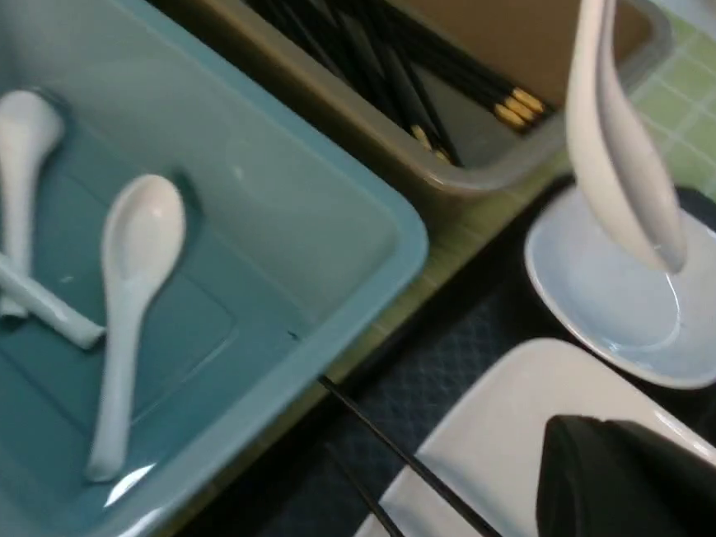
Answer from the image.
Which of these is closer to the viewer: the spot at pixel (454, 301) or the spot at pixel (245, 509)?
spot at pixel (245, 509)
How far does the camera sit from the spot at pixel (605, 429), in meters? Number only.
0.098
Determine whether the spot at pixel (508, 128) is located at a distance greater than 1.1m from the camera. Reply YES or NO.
NO
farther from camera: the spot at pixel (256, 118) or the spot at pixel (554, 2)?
spot at pixel (554, 2)
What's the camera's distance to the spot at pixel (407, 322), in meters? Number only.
0.400
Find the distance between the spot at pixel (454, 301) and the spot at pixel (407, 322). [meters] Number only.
0.032
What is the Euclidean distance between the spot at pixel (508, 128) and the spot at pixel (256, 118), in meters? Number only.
0.207
